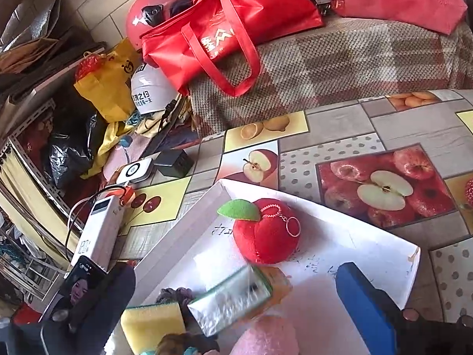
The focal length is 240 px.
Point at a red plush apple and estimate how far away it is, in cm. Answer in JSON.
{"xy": [267, 229], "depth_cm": 21.8}
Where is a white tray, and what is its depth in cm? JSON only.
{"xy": [334, 238], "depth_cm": 22.1}
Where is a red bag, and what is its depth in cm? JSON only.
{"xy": [248, 1], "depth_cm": 34.6}
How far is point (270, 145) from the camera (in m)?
0.389
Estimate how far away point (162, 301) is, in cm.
21.3
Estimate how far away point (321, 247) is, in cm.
22.7
